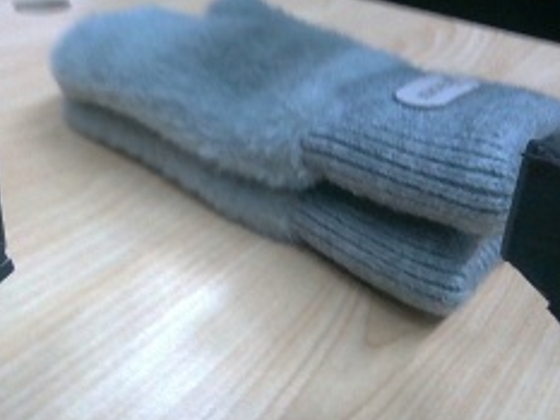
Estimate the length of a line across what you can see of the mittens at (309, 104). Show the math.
True size ≈ 9.1 cm
Opposite edges: (251, 226), (343, 36)
Size in pixels = √((343 - 251)² + (226 - 36)²) = 211 px
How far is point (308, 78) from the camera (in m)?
0.20
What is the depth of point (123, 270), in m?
0.18
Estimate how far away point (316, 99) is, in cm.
19.0
